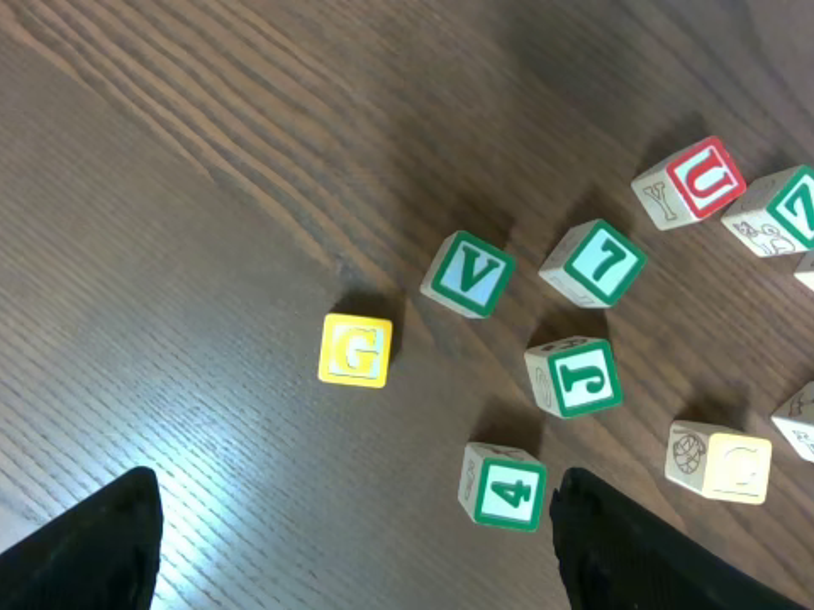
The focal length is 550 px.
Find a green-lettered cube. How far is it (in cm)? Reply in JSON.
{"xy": [502, 483], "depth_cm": 24.6}
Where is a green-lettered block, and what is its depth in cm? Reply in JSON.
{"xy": [472, 270], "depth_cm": 24.6}
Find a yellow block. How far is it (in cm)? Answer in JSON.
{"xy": [355, 354], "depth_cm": 24.3}
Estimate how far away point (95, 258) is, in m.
0.270
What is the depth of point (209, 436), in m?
0.271
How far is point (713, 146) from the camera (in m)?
0.252
